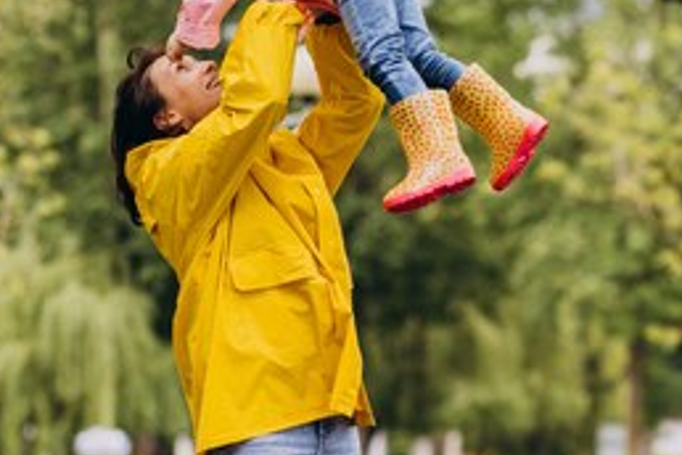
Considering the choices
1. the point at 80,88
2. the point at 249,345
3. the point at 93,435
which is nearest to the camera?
the point at 249,345

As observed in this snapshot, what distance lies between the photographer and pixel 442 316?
54948 millimetres

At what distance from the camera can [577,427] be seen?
5720 centimetres

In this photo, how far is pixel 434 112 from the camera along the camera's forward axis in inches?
262

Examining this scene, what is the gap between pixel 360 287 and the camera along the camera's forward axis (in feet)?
179

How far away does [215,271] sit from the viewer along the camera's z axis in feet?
22.6

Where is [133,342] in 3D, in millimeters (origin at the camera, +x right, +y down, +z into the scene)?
(-3517, 1949, 49367)

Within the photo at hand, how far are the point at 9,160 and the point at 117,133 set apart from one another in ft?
146

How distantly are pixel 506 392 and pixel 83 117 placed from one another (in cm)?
1066

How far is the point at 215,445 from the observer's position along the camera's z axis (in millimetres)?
6817

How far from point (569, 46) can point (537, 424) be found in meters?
8.07

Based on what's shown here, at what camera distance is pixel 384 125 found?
177ft

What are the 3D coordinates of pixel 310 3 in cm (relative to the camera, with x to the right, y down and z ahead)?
(-7, -54, 703)

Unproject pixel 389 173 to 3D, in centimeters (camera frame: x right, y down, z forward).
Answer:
(93, -103, 5558)

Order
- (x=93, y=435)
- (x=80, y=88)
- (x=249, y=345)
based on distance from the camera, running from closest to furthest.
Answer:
(x=249, y=345) < (x=93, y=435) < (x=80, y=88)

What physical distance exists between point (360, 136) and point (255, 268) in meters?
0.55

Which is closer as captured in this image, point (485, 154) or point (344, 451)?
point (344, 451)

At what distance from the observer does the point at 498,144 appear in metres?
6.82

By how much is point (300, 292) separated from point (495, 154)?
0.61 meters

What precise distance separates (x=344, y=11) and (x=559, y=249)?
153 feet

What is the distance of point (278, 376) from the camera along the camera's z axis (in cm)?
679

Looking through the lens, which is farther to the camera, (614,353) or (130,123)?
(614,353)

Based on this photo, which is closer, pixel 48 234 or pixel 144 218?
pixel 144 218
